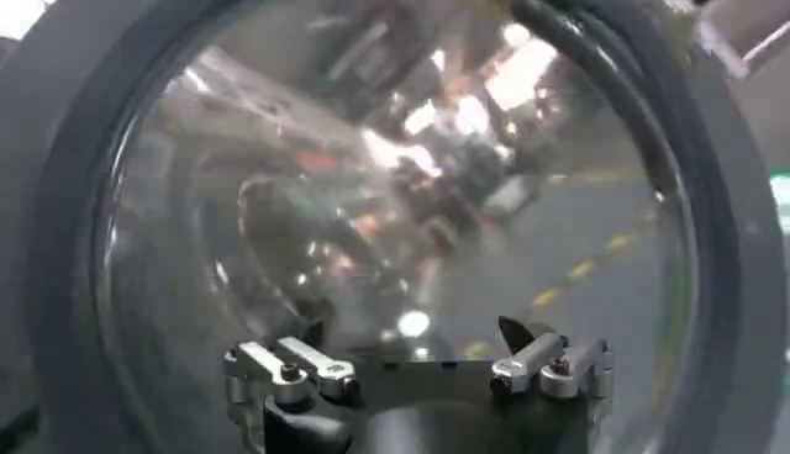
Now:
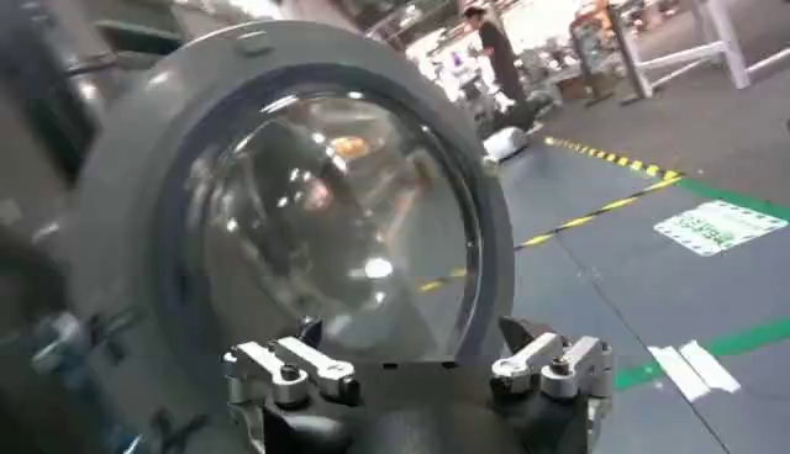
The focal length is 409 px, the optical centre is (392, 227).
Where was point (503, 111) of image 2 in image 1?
[506, 161]
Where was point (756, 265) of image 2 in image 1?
out of view
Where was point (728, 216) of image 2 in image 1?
out of view
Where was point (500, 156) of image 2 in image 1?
[519, 203]
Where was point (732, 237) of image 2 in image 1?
out of view
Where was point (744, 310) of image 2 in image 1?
out of view
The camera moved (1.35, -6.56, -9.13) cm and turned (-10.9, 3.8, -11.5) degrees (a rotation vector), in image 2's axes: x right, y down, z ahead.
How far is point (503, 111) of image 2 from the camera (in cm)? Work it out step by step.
In image 1: (506, 161)
Lens distortion: small
Corrected for the turn = (506, 161) rotated by (10.9, -3.8, 11.5) degrees = (501, 103)
Shift in y = 103 - 111 = -8 px, too small to triangulate
Depth: about 510.8 cm
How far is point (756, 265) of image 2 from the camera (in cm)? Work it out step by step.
In image 1: out of view, so can't triangulate
Depth: about 96.9 cm
